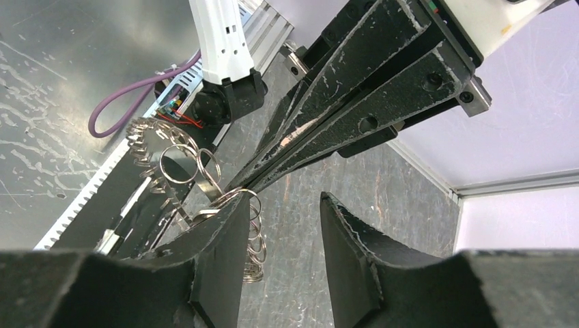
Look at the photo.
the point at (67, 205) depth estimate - 411 millimetres
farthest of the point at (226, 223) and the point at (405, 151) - The point at (405, 151)
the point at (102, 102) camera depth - 364 millimetres
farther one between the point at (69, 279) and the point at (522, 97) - The point at (522, 97)
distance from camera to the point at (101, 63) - 469 millimetres
